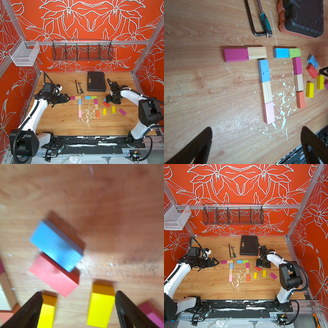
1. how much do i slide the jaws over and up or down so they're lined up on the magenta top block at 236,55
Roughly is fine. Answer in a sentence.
For a straight-on approach to the magenta top block at 236,55, shift the end effector 5 centimeters left and 4 centimeters up.
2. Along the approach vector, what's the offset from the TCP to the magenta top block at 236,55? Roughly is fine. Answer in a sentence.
Along the gripper's pointing direction, the magenta top block at 236,55 lies ahead of the fingertips by 16 centimeters.
